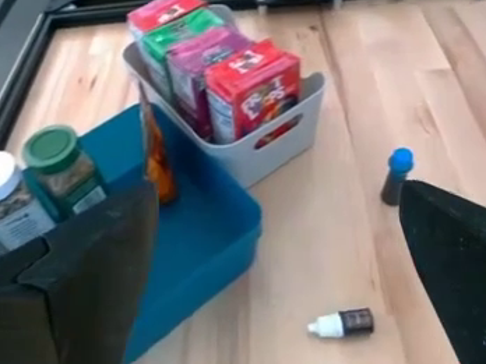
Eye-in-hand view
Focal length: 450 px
What is the lateral distance, with direction, from the gripper tips to the small jar at pixel (64, 169)? Give it in inches.
=> 5.9in to the left
Give the depth of the orange packet at pixel (158, 169) relative to the camera. Give it in inches.
=> 16.0in
Left or right of the gripper: the orange packet at pixel (158, 169)?
=> left
Is the tray at pixel (252, 162) less than 23in from where the fingers end? Yes or no?
=> yes
